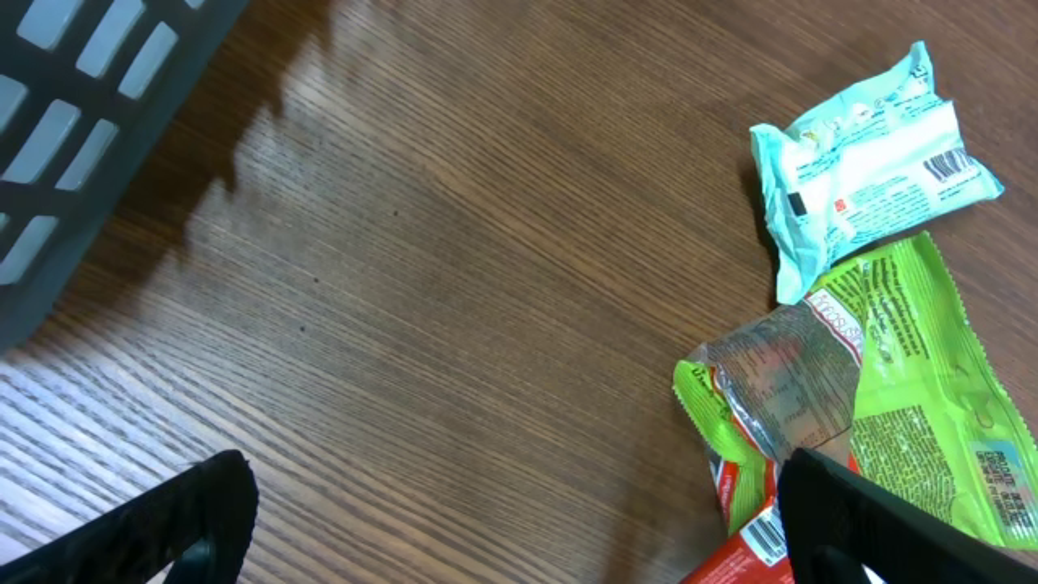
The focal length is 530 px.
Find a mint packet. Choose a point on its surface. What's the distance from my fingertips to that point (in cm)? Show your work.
Where the fingertips would meet: at (515, 480), depth: about 9.5 cm
Mint packet: at (870, 171), depth: about 23.0 cm
Forward = object depth - fingertip depth = 23.0 - 9.5 = 13.5 cm
Right of the fingertips: about 15.5 cm
Down from the fingertips: about -8.8 cm
Distance = sqrt(forward^2 + right^2 + down^2) = sqrt(13.5^2 + 15.5^2 + (-8.8)^2) = 22.4 cm
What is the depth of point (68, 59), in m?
0.140
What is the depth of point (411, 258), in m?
0.236
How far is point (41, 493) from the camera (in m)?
0.220
